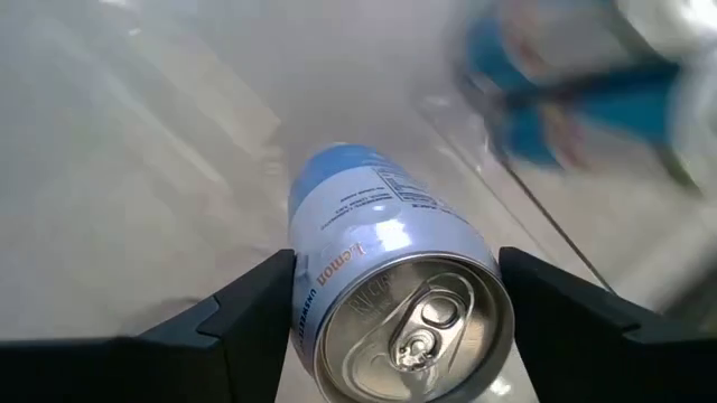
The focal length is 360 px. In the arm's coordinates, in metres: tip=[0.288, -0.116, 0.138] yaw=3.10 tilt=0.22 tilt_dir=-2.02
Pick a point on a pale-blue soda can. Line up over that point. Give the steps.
Pale-blue soda can: at (387, 280)
Spot straight below the gripper: (400, 263)
Gap right in the image ≈ -0.008 m
Gap up in the image ≈ 0.003 m
Image right, in the arm's axes = (cos(yaw), sin(yaw)) = (cos(3.10), sin(3.10)) = (-0.999, 0.042)
Image up, in the arm's axes = (-sin(yaw), cos(yaw)) = (-0.042, -0.999)
Move = gap right × image right + gap up × image up = -0.008 × (-0.999, 0.042) + 0.003 × (-0.042, -0.999) = (0.008, -0.003) m
Goal = tip + move = (0.288, -0.116) + (0.008, -0.003) = (0.296, -0.119) m
Length of the move = √(0.008² + (-0.003)²) = 0.009 m
Lined up already (within 0.02 m)? 0.009 < 0.02, so yes
